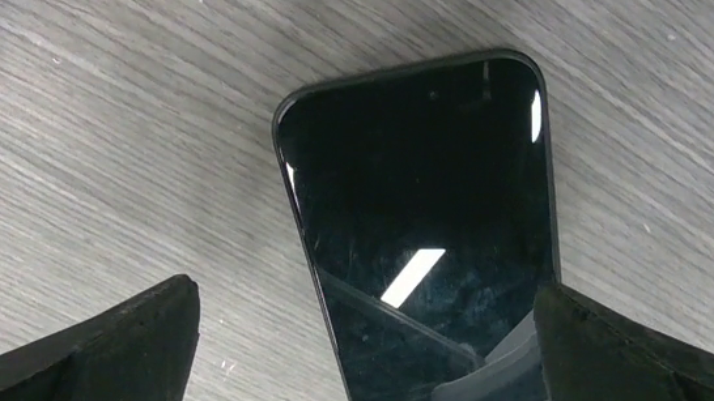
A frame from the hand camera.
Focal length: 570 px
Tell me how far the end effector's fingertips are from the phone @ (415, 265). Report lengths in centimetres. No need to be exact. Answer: Straight-line range from the fingertips to the phone @ (415, 265): 2 centimetres.
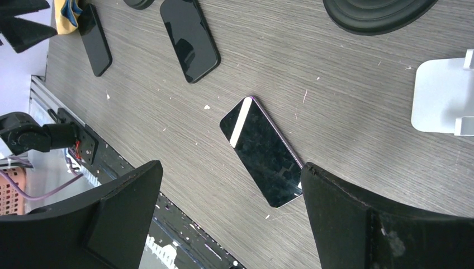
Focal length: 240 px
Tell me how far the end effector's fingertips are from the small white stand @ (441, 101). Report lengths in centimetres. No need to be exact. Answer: Straight-line range from the fingertips to the small white stand @ (441, 101): 21 centimetres.
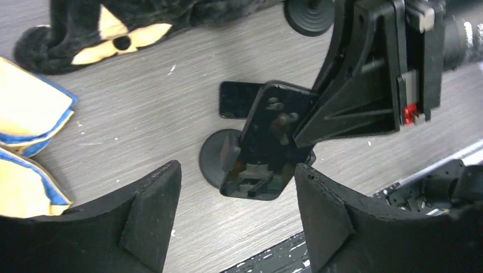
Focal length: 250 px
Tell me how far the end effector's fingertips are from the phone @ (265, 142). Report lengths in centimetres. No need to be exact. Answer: Straight-line range from the fingertips to the phone @ (265, 142): 8 centimetres.
